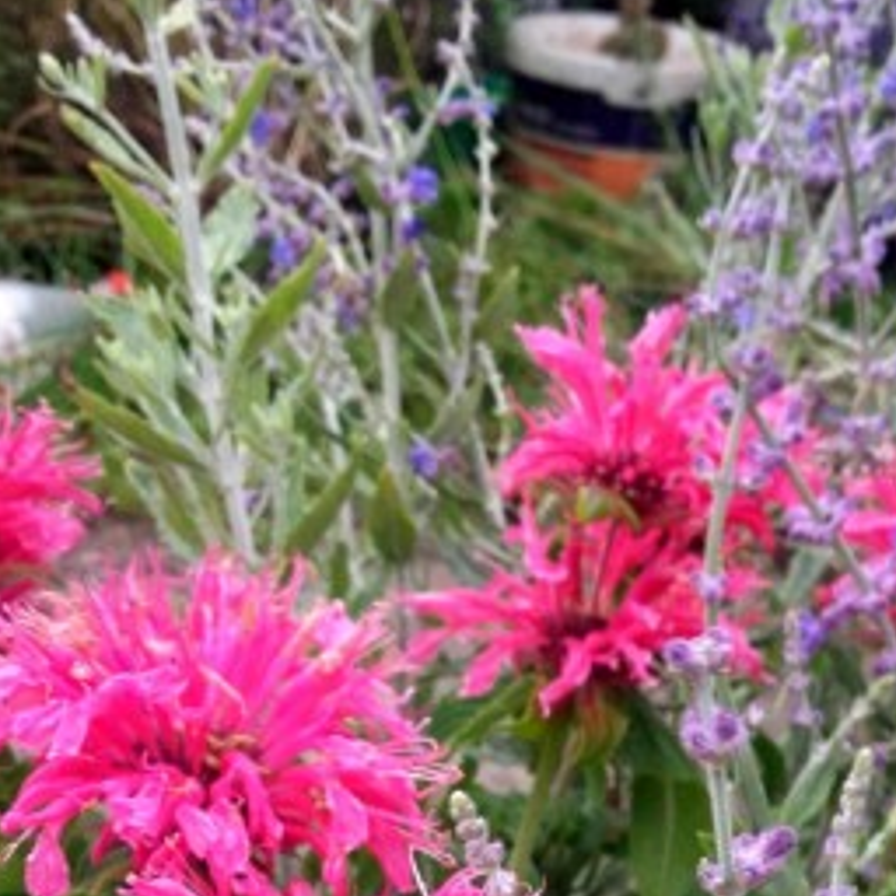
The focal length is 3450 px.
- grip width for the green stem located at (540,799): 0.3cm
